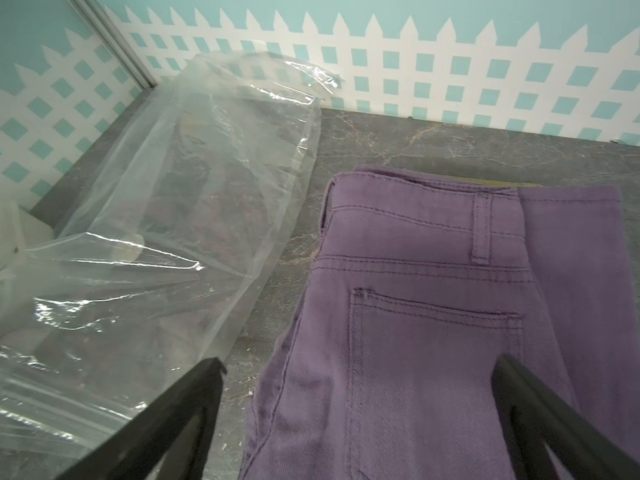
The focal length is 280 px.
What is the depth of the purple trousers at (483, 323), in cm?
20.0
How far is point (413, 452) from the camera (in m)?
0.181
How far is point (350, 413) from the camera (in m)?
0.187
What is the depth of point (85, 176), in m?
0.575
